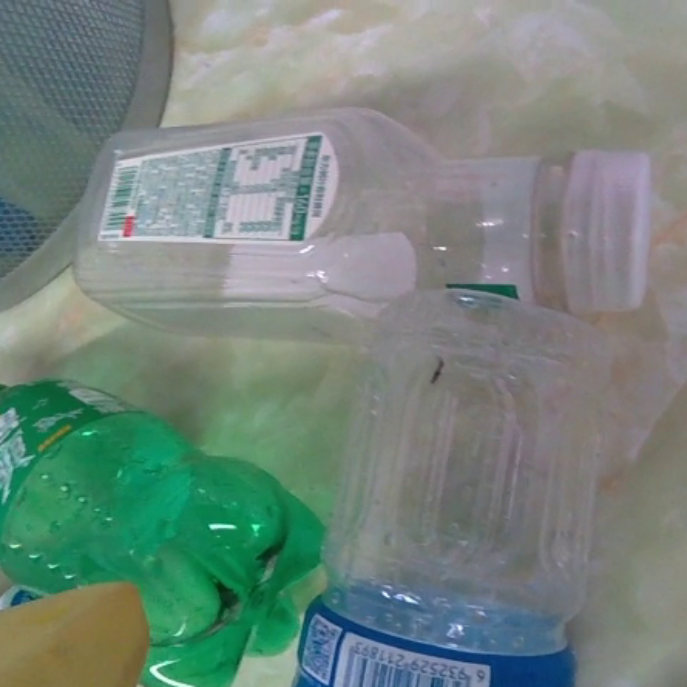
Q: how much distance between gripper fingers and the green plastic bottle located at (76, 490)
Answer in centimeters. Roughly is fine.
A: Approximately 11 cm.
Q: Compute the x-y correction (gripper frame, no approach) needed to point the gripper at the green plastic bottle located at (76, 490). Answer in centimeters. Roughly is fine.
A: Left: 10 cm; down: 2 cm.
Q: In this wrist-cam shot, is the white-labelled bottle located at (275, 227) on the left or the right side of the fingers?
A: Left.
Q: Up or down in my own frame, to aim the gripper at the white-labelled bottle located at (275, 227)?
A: Up.
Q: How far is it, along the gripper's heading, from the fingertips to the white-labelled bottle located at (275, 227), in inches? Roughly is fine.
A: Approximately 3 in.
